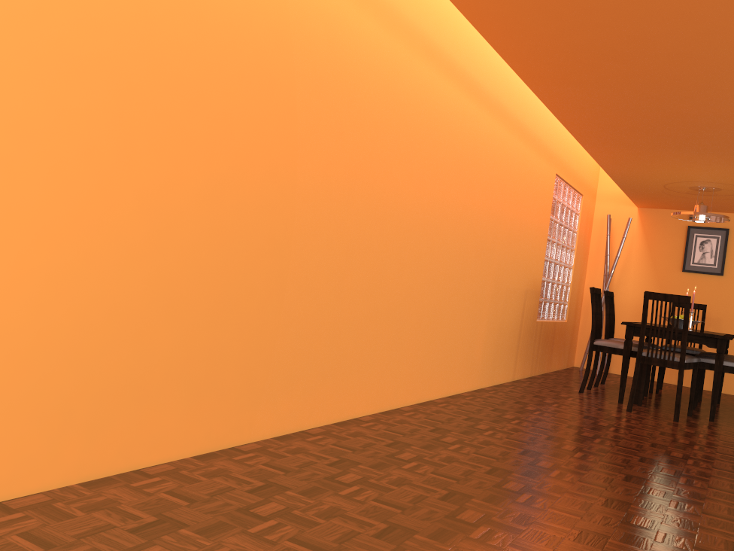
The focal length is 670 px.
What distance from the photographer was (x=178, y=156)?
1.98m

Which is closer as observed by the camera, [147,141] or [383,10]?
[147,141]

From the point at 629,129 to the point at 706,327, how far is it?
10.9 feet

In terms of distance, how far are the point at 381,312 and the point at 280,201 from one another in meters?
0.97

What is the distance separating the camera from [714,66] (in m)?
2.77

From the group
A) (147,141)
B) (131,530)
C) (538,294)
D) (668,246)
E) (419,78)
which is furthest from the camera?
(668,246)

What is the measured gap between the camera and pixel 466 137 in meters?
3.83

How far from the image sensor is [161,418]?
2.04 meters

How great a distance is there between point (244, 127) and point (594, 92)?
1951 mm

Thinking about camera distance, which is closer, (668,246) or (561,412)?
(561,412)

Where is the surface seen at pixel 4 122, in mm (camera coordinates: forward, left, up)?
(1524, 824, 348)

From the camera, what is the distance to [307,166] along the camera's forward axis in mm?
2537

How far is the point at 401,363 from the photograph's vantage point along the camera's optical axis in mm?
3431

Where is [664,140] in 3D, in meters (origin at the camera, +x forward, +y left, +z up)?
(4.04, -1.81, 0.82)

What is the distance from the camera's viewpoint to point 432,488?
2.17 meters

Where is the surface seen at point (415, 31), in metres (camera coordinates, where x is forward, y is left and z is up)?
(3.16, -0.23, 1.16)

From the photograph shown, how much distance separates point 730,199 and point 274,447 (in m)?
4.92

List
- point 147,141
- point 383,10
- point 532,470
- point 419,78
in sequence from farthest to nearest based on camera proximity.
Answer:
point 419,78, point 383,10, point 532,470, point 147,141

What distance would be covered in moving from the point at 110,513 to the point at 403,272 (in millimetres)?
1974

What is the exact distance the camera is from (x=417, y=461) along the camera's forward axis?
2.47 m

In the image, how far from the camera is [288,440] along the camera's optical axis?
253 cm

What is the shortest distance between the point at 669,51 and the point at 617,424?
2.11m

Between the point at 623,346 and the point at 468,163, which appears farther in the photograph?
the point at 623,346
